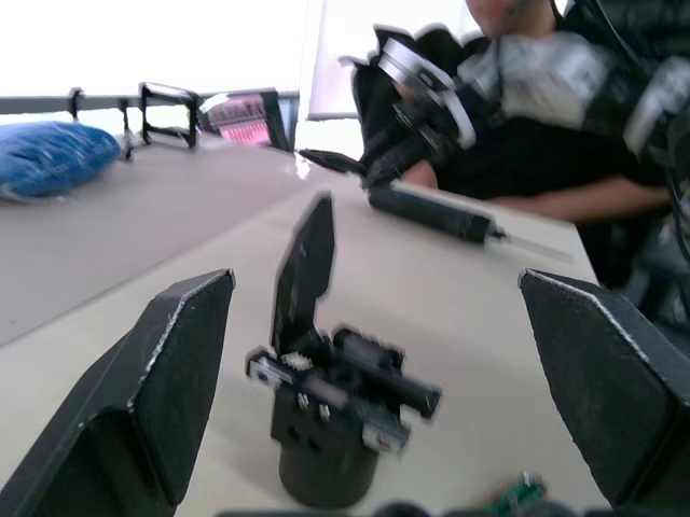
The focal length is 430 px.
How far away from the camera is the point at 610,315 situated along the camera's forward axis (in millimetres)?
71

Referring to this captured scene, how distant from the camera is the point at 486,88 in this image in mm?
368

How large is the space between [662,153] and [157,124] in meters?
0.707

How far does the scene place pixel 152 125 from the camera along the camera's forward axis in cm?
72.6

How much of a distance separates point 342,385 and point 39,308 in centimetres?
25.2

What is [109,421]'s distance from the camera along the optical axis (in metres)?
0.058

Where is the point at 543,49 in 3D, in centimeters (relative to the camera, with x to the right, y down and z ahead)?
(16.5, -16.9, 35.0)

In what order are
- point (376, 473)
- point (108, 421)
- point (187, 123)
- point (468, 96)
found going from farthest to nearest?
1. point (187, 123)
2. point (468, 96)
3. point (376, 473)
4. point (108, 421)

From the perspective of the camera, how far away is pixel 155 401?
0.209ft

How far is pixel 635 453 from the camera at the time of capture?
0.064 m

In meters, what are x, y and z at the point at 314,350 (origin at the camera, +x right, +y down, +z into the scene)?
(-0.014, 0.045, 0.199)

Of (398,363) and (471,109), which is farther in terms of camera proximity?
(471,109)

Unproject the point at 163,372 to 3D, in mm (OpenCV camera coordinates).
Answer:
(-28, 18, 66)

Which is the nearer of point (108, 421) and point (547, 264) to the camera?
point (108, 421)

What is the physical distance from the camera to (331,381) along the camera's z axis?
183 millimetres

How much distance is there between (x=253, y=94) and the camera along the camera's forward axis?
3.642 ft

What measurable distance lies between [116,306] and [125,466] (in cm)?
29.8

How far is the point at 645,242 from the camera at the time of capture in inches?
34.38

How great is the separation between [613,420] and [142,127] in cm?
80.0

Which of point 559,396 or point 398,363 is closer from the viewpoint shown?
point 559,396

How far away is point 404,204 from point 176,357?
0.520 metres

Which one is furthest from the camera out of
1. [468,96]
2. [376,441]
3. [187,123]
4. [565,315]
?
[187,123]

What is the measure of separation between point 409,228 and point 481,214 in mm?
92
